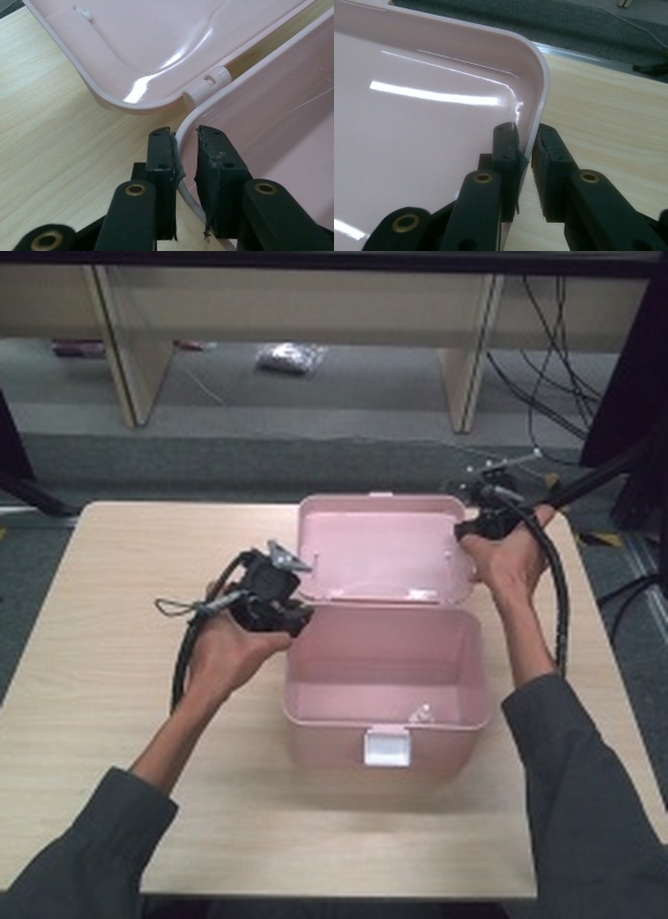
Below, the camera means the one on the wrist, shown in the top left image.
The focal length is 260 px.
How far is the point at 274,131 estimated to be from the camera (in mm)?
224

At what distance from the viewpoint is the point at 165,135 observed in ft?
0.324

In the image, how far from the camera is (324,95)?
0.237m

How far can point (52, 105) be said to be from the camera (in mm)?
255

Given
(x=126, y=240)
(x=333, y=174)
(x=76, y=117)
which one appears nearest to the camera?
(x=126, y=240)

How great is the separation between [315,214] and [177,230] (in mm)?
106

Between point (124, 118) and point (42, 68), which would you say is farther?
point (42, 68)

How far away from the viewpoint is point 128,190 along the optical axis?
0.229ft

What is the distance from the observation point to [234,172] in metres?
0.075

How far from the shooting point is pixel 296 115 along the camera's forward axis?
0.754 feet

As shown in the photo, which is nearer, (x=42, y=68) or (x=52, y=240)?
(x=52, y=240)

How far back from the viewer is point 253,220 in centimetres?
6.2

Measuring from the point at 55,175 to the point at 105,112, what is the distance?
73mm

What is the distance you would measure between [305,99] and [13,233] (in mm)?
272

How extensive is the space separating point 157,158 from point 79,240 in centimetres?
3.3

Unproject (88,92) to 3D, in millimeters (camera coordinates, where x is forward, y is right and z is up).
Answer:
(260, -80, 34)

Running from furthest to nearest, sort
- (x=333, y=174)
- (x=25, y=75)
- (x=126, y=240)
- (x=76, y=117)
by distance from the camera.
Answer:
(x=25, y=75) → (x=76, y=117) → (x=333, y=174) → (x=126, y=240)

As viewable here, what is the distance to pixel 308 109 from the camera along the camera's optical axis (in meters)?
0.233

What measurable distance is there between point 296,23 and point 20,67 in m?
0.315

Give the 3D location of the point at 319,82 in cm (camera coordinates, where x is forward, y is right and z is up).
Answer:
(22.9, 13.4, 3.8)

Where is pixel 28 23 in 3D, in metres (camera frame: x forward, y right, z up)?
(0.310, -0.169, 0.125)

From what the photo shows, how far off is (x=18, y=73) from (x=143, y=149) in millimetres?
166

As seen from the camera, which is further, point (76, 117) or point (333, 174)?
point (76, 117)
